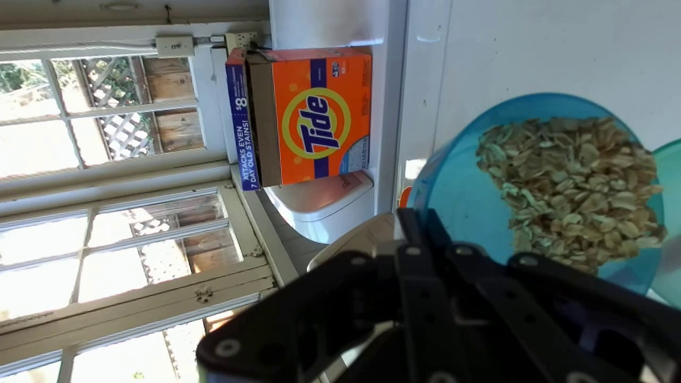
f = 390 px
point column 378, row 186 z distance from camera - 0.8 meters
point column 25, row 75 depth beyond point column 534, row 176 - 1.3 meters
point column 217, row 64 distance to camera - 1.4 meters
